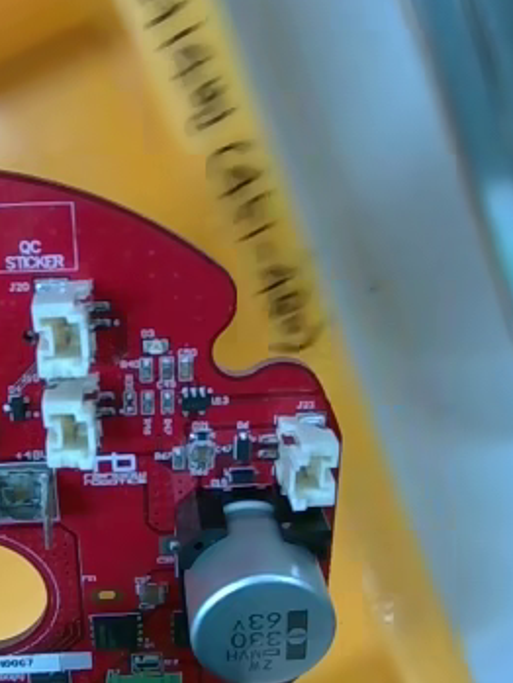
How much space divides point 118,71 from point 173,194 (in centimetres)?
3.6

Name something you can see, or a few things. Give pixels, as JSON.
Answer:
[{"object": "red circuit board", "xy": [94, 308]}]

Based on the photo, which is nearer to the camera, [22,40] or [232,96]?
[232,96]

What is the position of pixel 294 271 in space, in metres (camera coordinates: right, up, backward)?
(0.007, 0.014, -0.162)

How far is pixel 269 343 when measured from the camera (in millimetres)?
165

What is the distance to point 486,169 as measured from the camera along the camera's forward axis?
20.8 centimetres

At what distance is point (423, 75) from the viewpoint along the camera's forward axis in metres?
0.22

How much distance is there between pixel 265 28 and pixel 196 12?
0.233 feet

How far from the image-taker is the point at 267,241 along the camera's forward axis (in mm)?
160

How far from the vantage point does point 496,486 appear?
0.26 meters

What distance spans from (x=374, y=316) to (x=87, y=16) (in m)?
0.12

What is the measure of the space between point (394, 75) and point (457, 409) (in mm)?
102

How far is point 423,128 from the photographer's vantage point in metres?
0.23

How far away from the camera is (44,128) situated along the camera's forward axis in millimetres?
210

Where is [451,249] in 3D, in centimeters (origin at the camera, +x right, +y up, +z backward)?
(5.6, 2.6, -23.6)

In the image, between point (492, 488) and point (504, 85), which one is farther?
point (492, 488)

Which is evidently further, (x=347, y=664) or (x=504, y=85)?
(x=347, y=664)

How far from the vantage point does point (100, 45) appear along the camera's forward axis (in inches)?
8.09
